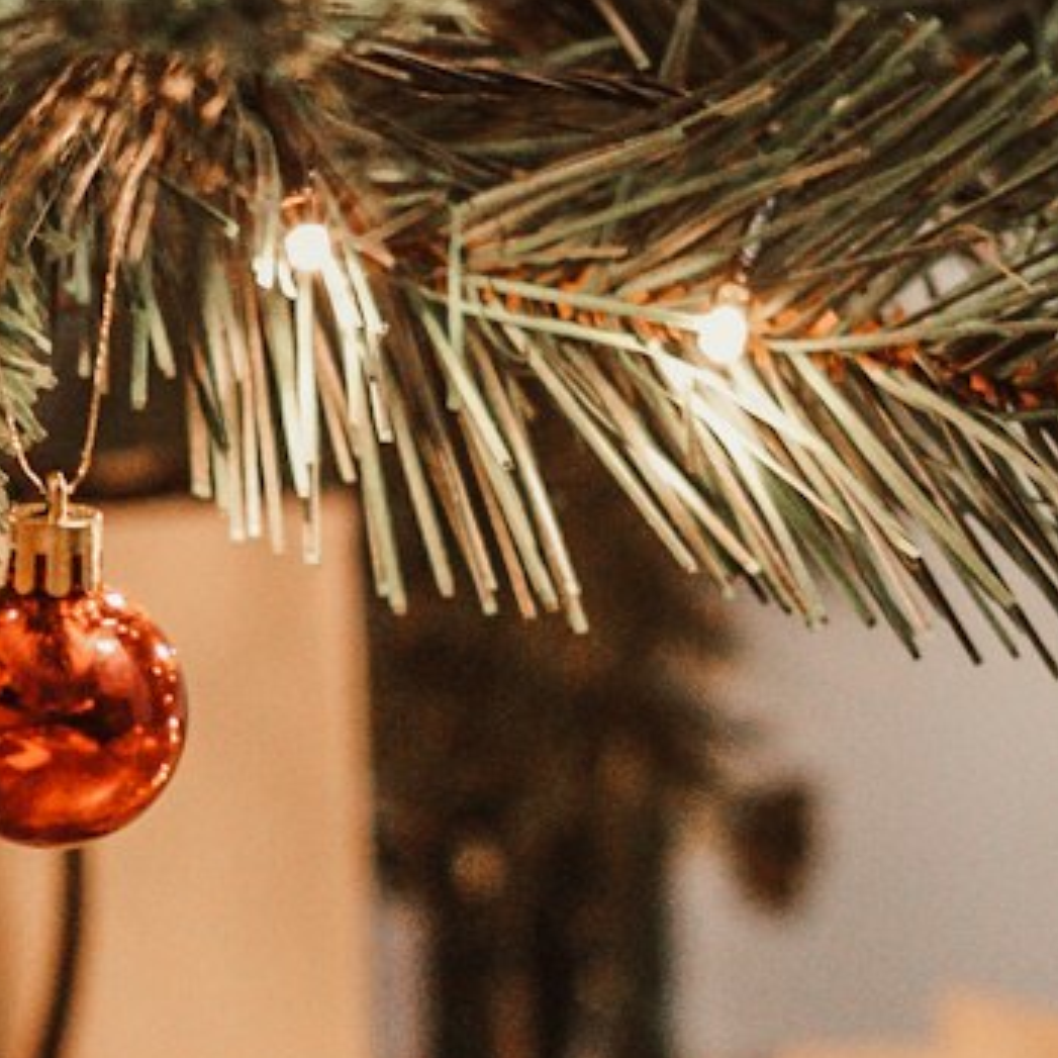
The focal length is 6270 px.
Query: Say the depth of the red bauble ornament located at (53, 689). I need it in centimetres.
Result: ~77.4 centimetres
